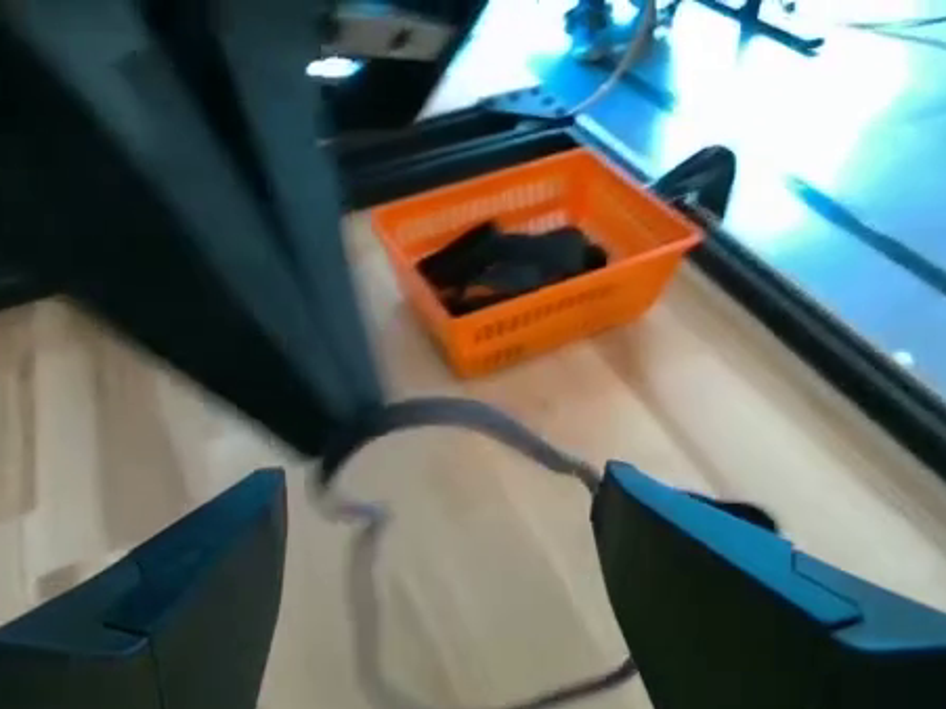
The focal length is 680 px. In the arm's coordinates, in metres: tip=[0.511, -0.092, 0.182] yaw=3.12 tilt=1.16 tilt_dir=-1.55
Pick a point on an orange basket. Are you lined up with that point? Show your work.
Orange basket: pixel (540, 263)
Spot straight below the gripper: below the picture
Error right in the picture ≈ 0.064 m
Error up in the picture ≈ 0.263 m
Picture right, in the arm's axes = (cos(yaw), sin(yaw)) = (cos(3.12), sin(3.12)) = (-1.000, 0.022)
Picture up, in the arm's axes = (-sin(yaw), cos(yaw)) = (-0.022, -1.000)
Move = error right × picture right + error up × picture up = 0.064 × (-1.000, 0.022) + 0.263 × (-0.022, -1.000) = (-0.070, -0.262) m
Goal = tip + move = (0.511, -0.092) + (-0.070, -0.262) = (0.441, -0.354) m
Distance to move = √((-0.070)² + (-0.262)²) = 0.271 m
Lined up (within 0.02 m)? 0.271 ≥ 0.02, so no
